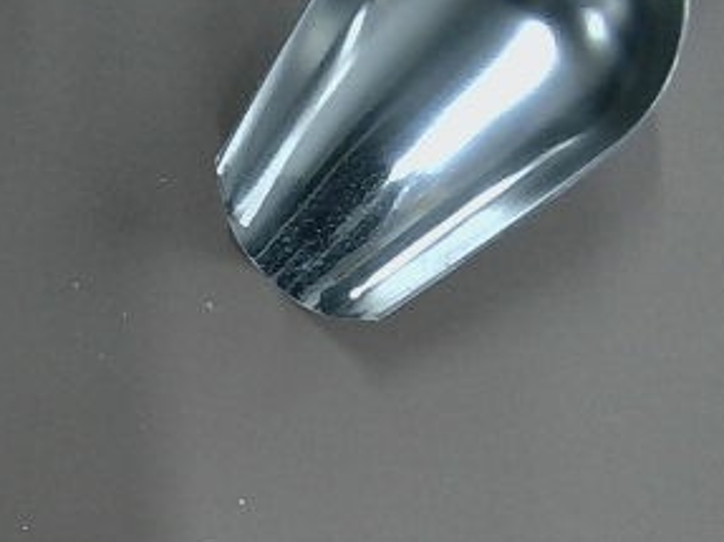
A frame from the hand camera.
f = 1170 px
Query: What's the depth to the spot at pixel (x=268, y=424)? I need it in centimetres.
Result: 36.3 cm or so.
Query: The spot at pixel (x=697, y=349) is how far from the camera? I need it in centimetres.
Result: Estimated at 36.9 cm.
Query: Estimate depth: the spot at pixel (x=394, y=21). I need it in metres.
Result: Roughly 0.352 m.
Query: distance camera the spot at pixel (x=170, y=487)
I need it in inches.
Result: Estimated at 14.2 in.
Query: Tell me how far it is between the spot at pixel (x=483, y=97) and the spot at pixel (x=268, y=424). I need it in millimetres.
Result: Approximately 117 mm.
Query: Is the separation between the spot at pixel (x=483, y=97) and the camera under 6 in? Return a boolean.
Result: False
